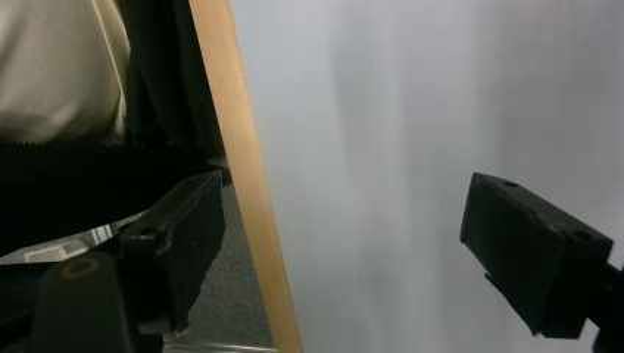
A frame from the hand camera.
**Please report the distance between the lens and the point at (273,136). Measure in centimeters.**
Approximately 18.8 centimetres

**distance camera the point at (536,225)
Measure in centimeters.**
Approximately 6.9 centimetres

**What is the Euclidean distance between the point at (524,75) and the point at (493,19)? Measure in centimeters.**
Approximately 3.0 centimetres

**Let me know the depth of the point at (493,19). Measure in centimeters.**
Approximately 14.7 centimetres

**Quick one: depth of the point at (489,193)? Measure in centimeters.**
Approximately 8.7 centimetres

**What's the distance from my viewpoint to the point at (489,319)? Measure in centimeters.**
Approximately 19.2 centimetres

